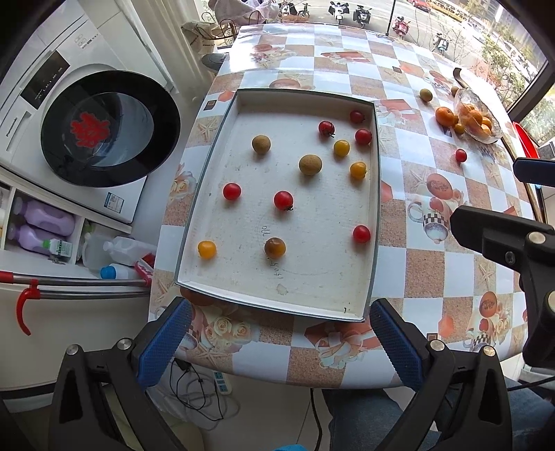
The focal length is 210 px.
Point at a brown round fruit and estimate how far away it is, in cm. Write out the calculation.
Location: (311, 163)
Opposite edges: (298, 164), (322, 164)
Size in the image = 322 - 298 = 24 px
True size: about 2.8 cm
Distance = focal length * true size / size in the image = 210 * 2.8 / 24 = 24.5 cm
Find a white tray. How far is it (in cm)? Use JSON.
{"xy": [322, 276], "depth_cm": 23.5}
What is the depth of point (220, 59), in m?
0.722
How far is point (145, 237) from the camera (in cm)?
87.6
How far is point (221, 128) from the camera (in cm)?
26.0
